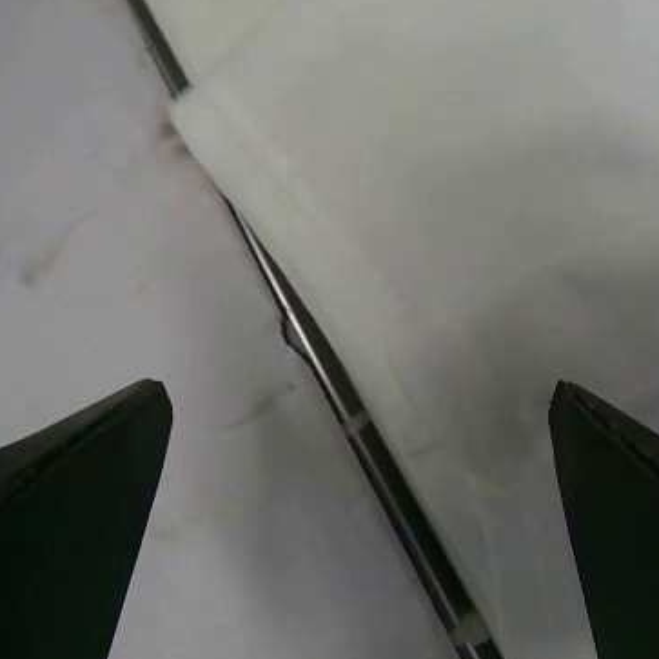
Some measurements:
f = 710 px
Compared with the fingertips, the white cloth at column 616, row 135 sits off to the side by 5.6 centimetres right.
Along the gripper's pointing direction, the white cloth at column 616, row 135 lies ahead of the fingertips by 4.8 centimetres.
